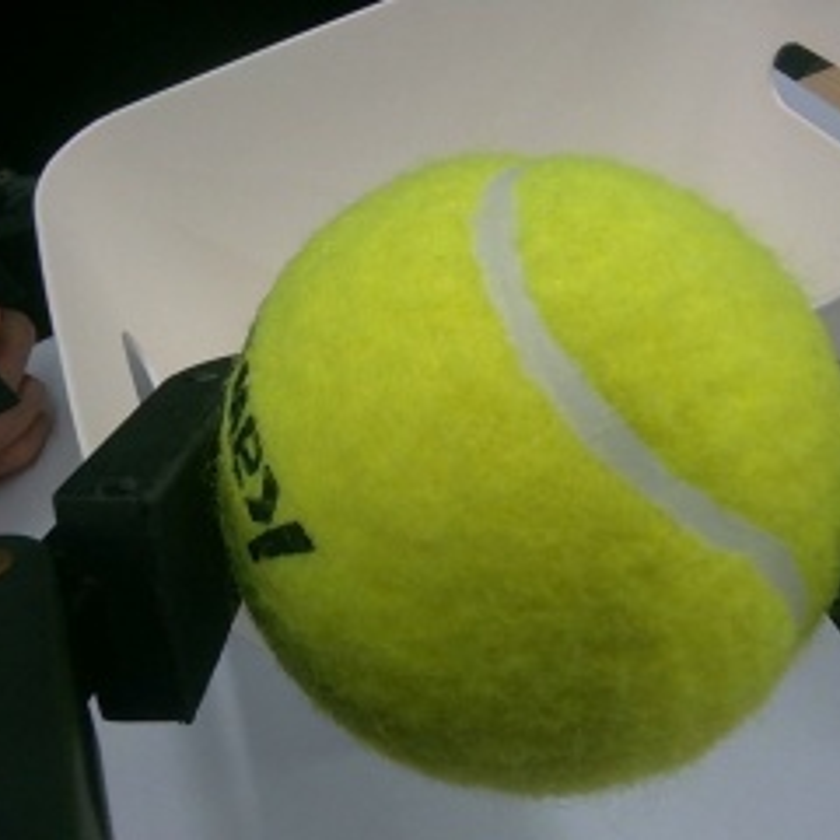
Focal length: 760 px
in the photo, does the white bin seen at (190, 187) have to go down or up to get to the tennis ball?

down

To bring the tennis ball to the white bin seen at (190, 187), should the robot move it toward the left or the right side of the image?

left

would the white bin seen at (190, 187) travel farther from the camera or closer to it on its way to the tennis ball?

closer

